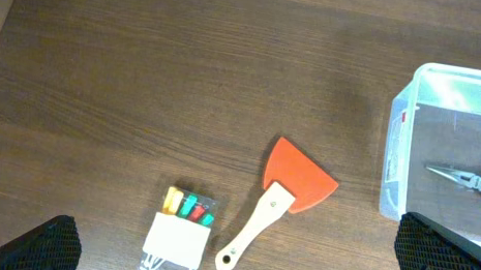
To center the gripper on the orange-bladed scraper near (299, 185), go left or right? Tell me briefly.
For the orange-bladed scraper, it's right.
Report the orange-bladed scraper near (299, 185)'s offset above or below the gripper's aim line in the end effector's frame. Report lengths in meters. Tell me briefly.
Shift 0.204 m down.
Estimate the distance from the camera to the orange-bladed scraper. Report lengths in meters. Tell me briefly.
Estimated at 0.436 m.
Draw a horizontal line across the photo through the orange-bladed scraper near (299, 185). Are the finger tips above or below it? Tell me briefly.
The finger tips appear below the orange-bladed scraper near (299, 185) in the photo.
